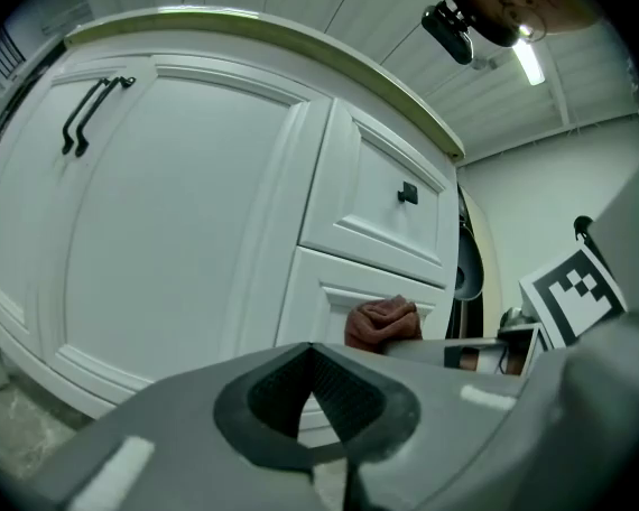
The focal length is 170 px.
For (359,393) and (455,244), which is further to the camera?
(455,244)

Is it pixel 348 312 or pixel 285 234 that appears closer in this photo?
pixel 285 234

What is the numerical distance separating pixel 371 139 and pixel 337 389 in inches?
11.26

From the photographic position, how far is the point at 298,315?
0.159 metres

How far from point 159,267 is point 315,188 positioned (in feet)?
0.563

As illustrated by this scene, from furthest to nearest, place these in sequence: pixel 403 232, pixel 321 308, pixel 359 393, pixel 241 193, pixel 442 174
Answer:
pixel 442 174, pixel 403 232, pixel 321 308, pixel 241 193, pixel 359 393

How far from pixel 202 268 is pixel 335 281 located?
0.132 meters

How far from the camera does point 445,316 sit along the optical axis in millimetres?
284

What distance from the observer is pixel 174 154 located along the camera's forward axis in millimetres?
120

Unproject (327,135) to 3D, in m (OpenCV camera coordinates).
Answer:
(0.012, -0.149, 0.184)

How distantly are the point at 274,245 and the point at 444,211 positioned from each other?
0.328m

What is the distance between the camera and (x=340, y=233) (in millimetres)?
184

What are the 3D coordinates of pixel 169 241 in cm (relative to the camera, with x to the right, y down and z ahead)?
(-13.4, -1.3, 12.0)

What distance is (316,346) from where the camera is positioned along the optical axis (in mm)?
99

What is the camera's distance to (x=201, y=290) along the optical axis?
130 millimetres

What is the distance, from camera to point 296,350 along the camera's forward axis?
0.311ft

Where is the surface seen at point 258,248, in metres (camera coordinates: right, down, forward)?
(-0.056, -0.007, 0.150)

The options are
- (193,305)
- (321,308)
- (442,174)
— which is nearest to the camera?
(193,305)

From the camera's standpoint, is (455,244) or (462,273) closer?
(455,244)

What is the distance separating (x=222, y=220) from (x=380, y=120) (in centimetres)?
29.2

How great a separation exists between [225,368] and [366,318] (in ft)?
0.392

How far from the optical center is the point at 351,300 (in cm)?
18.7

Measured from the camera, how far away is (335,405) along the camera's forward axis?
3.00 inches
